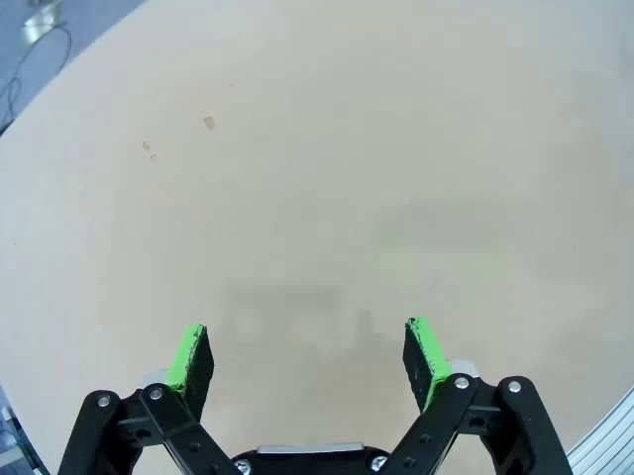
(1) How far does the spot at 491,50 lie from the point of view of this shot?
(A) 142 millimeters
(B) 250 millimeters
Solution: B
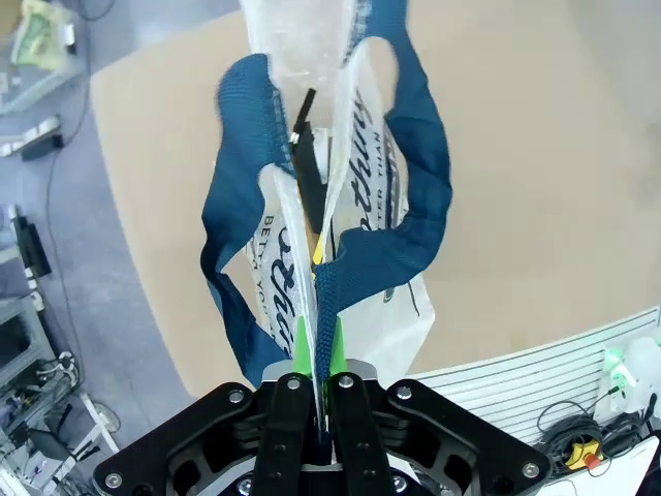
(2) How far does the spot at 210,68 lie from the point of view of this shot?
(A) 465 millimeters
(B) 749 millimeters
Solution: A
